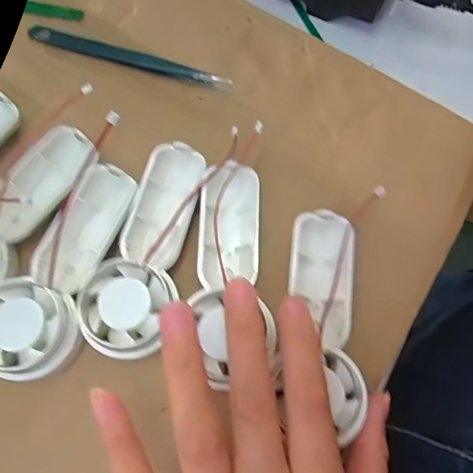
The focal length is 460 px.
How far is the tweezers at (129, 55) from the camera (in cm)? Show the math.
Opposite edges: (27, 31), (232, 85)
True size parallel to the image plane ≈ 12.7 cm
Apparent size = √((232 − 27)² + (85 − 31)²) = 212 px
Distance from the camera = focal length × true size / apparent size = 460 × 12.7 / 212 = 27.6 cm
